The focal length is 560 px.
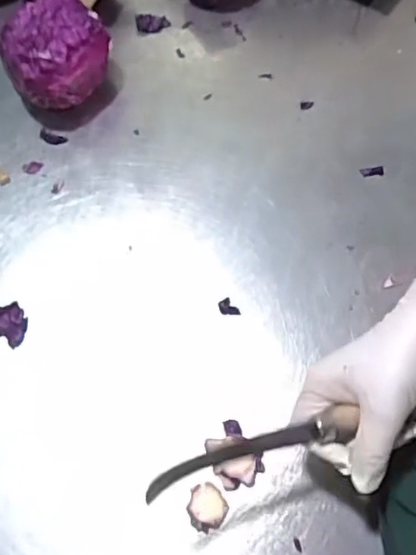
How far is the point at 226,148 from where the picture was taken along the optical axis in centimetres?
54.2

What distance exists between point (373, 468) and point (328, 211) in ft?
0.790

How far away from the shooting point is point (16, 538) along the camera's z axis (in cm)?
41.9

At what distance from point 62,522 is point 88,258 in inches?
8.31

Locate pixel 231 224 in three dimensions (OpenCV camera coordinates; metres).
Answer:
(0.021, -0.048, 0.507)

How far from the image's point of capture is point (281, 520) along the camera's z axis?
1.379 feet

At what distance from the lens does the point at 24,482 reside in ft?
1.425

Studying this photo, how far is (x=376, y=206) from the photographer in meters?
0.513

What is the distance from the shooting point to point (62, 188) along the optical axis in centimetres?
52.1

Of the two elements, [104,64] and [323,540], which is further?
[104,64]

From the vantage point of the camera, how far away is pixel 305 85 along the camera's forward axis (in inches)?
22.12

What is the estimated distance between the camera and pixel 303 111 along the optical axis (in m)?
0.556

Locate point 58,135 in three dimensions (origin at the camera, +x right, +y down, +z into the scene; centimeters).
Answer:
(-14.4, -13.8, 53.4)

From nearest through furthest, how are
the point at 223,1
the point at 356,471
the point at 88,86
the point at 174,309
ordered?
1. the point at 356,471
2. the point at 174,309
3. the point at 88,86
4. the point at 223,1

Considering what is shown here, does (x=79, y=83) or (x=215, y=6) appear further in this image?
(x=215, y=6)

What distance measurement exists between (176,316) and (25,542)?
0.202 metres

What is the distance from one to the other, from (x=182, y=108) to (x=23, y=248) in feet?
0.679

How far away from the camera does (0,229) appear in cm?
50.7

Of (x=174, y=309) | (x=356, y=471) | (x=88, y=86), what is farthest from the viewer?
(x=88, y=86)

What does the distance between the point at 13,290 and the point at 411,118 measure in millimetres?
408

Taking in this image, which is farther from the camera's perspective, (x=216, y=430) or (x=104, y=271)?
(x=104, y=271)

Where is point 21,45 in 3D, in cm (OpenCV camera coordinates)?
(-16.6, -20.7, 48.5)

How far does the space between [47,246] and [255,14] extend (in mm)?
340
